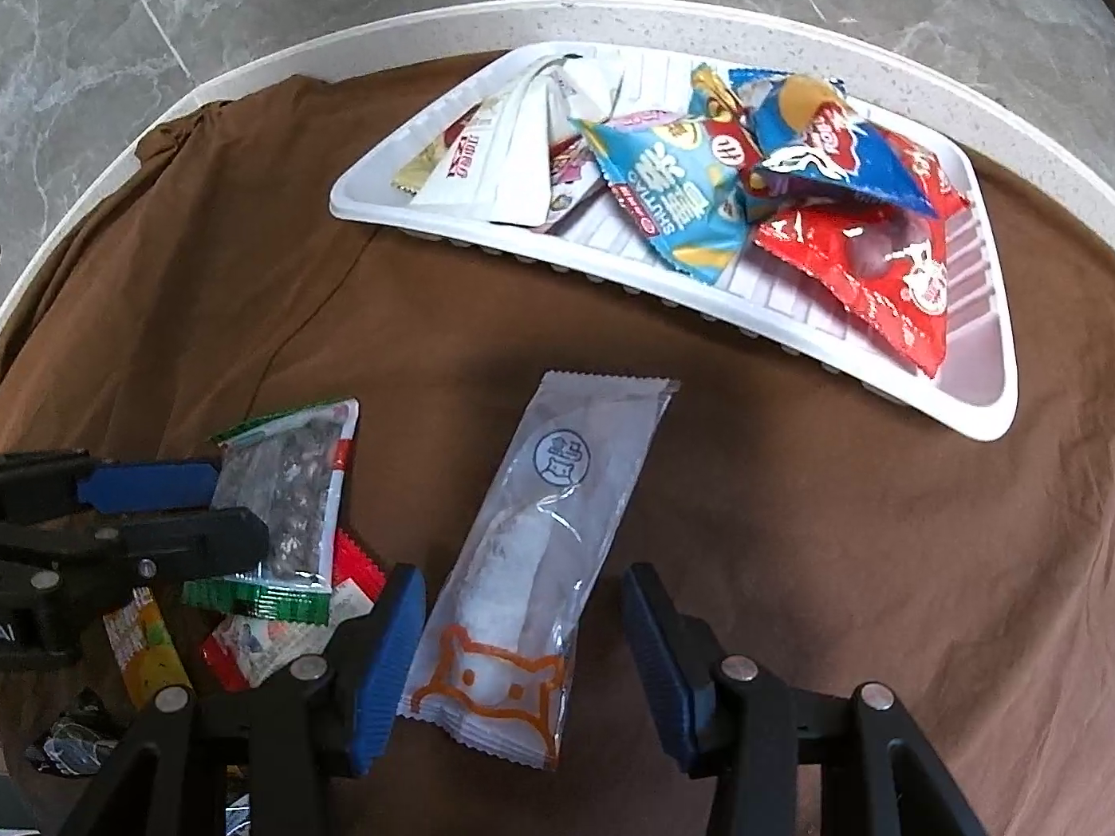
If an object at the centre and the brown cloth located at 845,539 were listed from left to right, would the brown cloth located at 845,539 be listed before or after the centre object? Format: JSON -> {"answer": "after"}
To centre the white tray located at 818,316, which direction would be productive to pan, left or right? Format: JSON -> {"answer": "right"}
